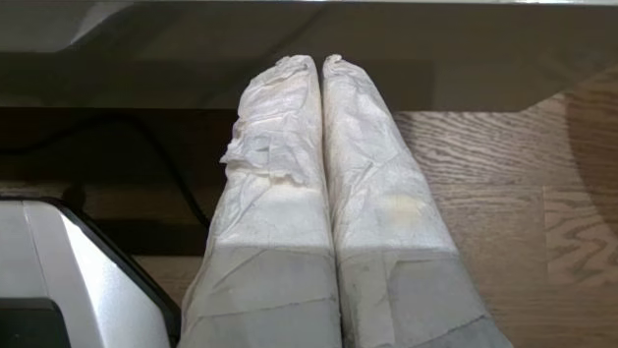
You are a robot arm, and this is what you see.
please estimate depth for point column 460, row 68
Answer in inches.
14.0 in.
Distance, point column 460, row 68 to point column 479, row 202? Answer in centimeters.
50.4 cm.
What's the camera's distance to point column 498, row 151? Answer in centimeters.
84.5 cm.
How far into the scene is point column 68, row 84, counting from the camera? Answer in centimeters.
38.7 cm.
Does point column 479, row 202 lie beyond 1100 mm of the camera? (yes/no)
No.
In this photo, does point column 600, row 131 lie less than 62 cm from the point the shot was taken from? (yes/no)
No.
